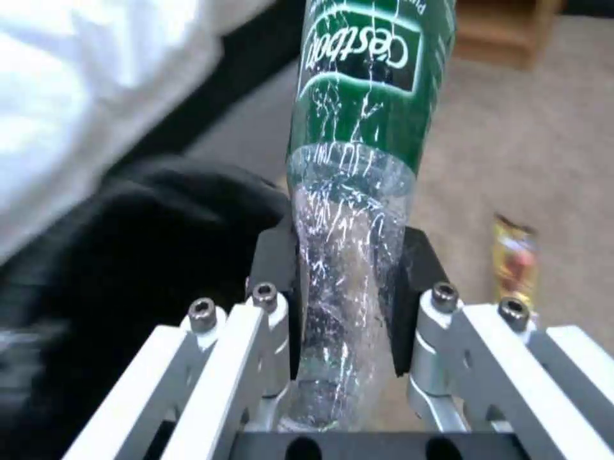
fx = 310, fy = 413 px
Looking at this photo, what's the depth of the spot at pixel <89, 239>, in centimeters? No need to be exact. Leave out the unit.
25

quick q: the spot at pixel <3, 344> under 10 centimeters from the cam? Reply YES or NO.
NO

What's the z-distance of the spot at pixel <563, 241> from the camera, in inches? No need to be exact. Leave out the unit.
24

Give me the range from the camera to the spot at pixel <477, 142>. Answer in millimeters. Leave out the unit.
798

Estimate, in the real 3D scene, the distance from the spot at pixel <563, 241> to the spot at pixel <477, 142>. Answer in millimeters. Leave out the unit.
275

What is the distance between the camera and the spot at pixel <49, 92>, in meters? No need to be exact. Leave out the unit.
0.41

